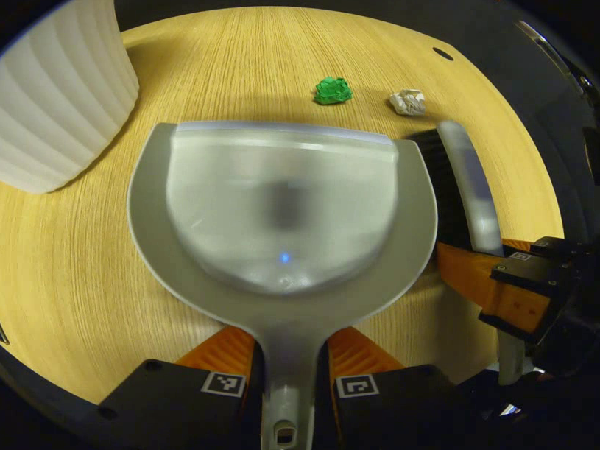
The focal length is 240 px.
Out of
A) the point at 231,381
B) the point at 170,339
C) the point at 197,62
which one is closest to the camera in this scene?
the point at 231,381

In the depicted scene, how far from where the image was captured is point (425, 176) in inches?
6.23

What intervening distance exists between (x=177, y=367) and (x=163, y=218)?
11.0 centimetres

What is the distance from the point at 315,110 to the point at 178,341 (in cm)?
25.9

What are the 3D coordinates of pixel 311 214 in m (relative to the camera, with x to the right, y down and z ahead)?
(0.008, -0.008, 0.164)

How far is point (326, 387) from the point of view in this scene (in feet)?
0.233

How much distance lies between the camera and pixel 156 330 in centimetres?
13.7

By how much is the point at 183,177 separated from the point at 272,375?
6.16 inches

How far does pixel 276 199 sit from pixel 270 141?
50mm

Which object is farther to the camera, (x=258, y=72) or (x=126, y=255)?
(x=258, y=72)

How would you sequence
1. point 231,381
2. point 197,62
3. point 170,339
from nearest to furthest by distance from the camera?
point 231,381
point 170,339
point 197,62

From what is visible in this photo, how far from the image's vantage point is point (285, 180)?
16.5 cm

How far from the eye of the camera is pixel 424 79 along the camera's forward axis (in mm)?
248

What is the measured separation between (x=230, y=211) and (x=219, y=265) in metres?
0.042

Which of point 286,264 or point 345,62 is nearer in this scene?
point 286,264

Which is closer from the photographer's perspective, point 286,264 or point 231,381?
point 231,381

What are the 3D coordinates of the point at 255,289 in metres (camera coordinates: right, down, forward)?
(-0.029, 0.048, 0.146)

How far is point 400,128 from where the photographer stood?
21.6 centimetres

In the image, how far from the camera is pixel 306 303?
0.135m

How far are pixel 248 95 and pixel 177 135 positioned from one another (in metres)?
0.092

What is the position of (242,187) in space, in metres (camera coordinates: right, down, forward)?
(-0.041, -0.030, 0.159)

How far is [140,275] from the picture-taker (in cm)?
14.4

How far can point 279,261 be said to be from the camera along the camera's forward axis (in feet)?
0.505
